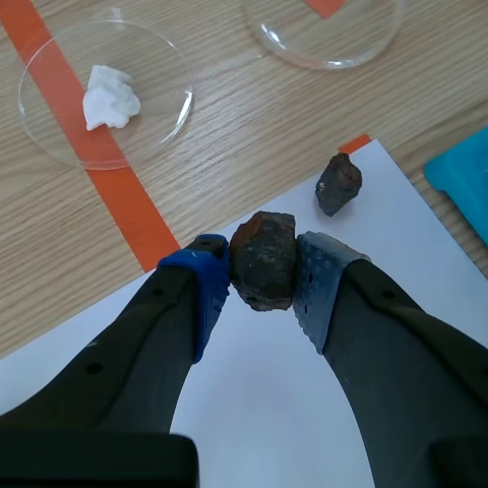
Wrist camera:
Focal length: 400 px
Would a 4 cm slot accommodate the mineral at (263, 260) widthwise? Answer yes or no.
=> yes
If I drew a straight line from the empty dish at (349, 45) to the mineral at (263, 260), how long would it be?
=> around 17.0 cm
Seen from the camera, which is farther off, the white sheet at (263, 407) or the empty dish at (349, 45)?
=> the empty dish
